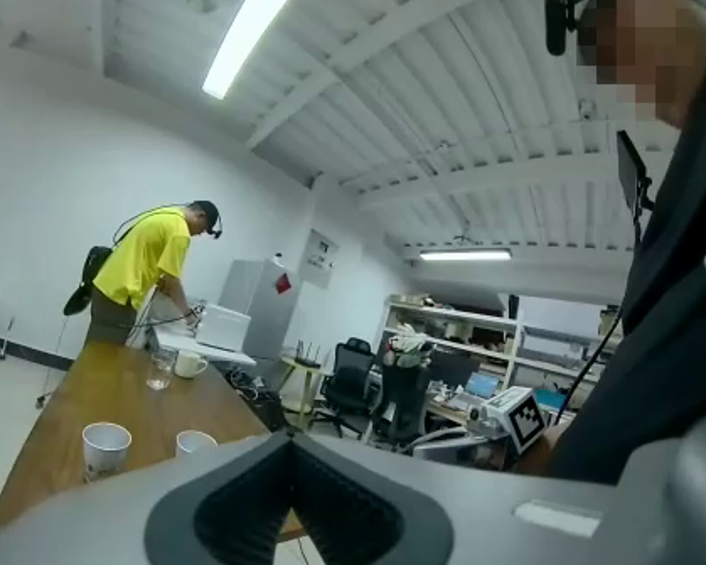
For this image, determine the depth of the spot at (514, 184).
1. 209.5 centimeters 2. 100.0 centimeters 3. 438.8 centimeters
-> 1
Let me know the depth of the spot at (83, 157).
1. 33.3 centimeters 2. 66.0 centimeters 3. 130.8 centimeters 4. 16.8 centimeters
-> 3
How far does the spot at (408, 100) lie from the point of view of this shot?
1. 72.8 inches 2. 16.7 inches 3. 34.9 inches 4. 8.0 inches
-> 1
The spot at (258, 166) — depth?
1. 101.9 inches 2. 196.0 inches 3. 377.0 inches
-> 1
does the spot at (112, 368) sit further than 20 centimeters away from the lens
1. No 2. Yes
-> 2
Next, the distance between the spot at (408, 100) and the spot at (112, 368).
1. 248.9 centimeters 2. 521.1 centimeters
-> 1
